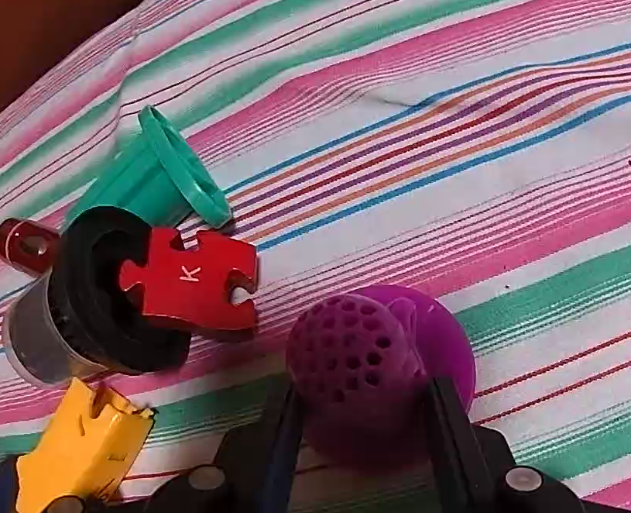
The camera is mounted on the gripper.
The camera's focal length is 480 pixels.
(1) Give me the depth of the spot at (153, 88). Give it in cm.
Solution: Estimated at 22.7 centimeters.
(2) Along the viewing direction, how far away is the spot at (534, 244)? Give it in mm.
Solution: The camera is 131 millimeters from the spot at (534, 244).
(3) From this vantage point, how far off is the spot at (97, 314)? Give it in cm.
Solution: The depth is 13.3 centimeters.
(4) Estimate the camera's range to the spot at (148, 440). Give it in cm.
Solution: It's 15.7 centimeters away.
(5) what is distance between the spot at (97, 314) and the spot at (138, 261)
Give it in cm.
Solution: Around 2.4 centimeters.
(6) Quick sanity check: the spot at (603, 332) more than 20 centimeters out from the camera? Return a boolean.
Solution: false
